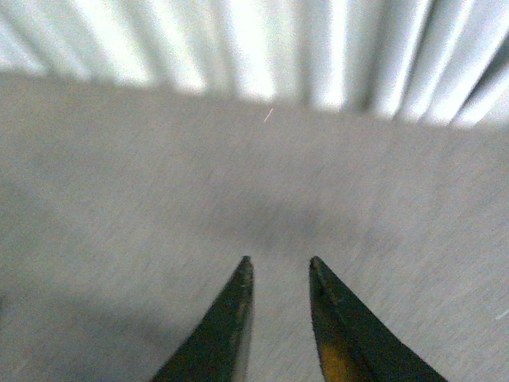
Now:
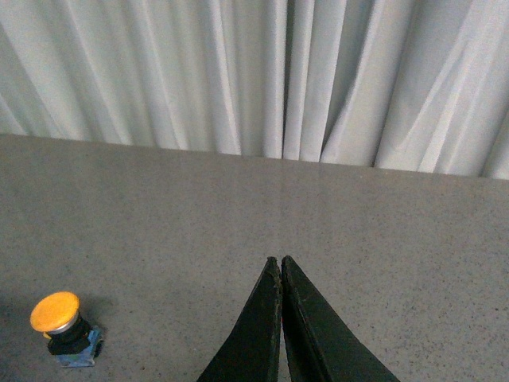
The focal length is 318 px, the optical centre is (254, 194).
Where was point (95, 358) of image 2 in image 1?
out of view
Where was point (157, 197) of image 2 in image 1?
[250, 180]
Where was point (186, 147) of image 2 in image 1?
[272, 95]
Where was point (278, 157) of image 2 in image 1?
[395, 113]
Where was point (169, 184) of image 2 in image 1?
[261, 157]
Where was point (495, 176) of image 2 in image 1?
out of view
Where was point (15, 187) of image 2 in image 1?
[94, 160]
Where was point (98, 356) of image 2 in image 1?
out of view
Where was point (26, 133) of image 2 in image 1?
[89, 77]
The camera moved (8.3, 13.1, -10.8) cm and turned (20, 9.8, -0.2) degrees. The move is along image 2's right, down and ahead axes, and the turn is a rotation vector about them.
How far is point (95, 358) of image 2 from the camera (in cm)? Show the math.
In image 1: out of view, so can't triangulate
Estimated depth: about 30.8 cm
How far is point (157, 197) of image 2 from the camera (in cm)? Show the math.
In image 1: (250, 180)
Lens distortion: small
Corrected for the turn = (250, 180) rotated by (-20, -9.8, 0.2) degrees = (193, 295)
Parallax in y = 295 - 197 = 98 px
Pixels from centre = 295 - 194 = 101 px
Depth = (focal length * move down - pixels from centre * move ahead) / parallax = (318 * 13.1 - 101 * (-10.8)) / 98 = (4165.8 - (-1090.8)) / 98 = 5256.6 / 98 = 53.6 cm
